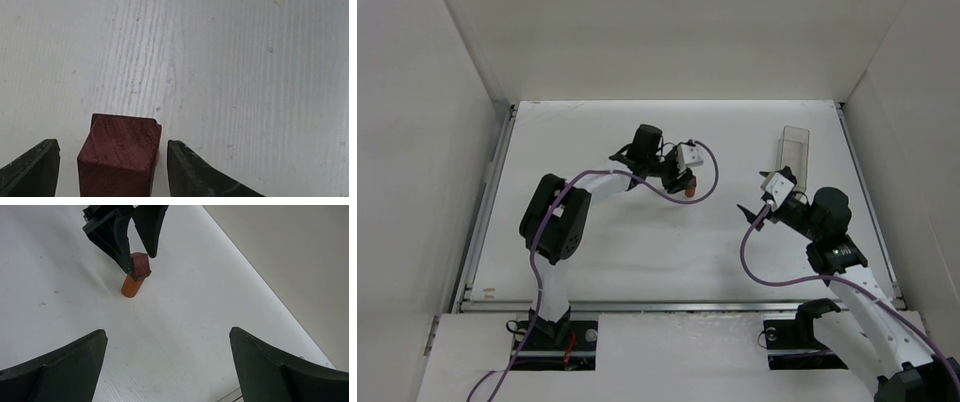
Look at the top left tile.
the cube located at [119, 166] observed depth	13cm
